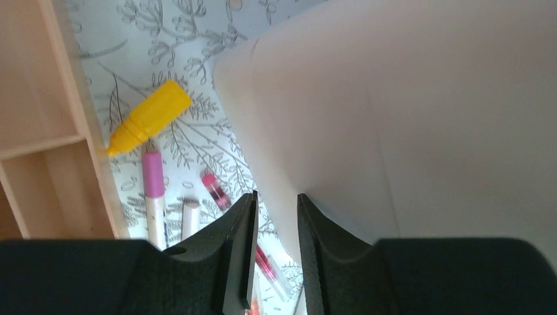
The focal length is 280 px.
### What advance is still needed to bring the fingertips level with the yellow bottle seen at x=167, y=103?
5.9 cm

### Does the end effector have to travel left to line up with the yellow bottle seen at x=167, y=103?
yep

